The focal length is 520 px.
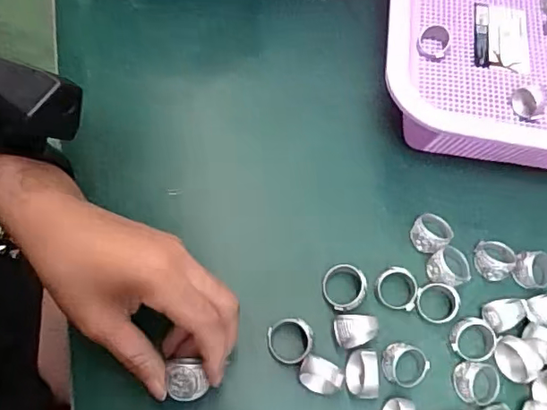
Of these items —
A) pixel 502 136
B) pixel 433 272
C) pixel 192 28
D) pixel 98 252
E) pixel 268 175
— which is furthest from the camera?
pixel 192 28

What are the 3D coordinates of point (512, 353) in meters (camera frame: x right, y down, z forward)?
(0.145, 0.090, 0.311)

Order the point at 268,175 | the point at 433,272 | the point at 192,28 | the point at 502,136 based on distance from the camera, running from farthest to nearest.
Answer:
the point at 192,28
the point at 268,175
the point at 433,272
the point at 502,136

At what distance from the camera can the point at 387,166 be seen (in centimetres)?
36.9

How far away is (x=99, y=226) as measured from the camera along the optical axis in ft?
0.856

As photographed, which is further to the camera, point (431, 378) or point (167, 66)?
point (167, 66)

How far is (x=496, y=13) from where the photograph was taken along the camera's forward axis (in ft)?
1.407

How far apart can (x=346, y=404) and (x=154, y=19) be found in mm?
318

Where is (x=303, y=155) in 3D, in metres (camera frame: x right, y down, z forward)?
(0.021, -0.036, 0.371)

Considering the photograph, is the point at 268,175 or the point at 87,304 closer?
the point at 87,304

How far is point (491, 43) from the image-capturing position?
1.360 feet

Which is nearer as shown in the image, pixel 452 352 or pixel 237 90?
pixel 452 352

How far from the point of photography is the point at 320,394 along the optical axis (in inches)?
11.90

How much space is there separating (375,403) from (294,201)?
138 mm

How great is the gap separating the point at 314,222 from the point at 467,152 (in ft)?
0.403

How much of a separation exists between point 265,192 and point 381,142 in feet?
0.305

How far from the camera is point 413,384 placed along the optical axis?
0.988ft

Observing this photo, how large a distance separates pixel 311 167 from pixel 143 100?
0.132 metres

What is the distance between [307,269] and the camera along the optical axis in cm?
33.7

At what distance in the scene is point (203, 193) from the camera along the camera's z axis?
354mm

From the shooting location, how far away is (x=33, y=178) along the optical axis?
26.7 cm

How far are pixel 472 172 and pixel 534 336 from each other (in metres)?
0.121

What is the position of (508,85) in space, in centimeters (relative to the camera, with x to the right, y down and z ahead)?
(18.3, -9.3, 39.9)
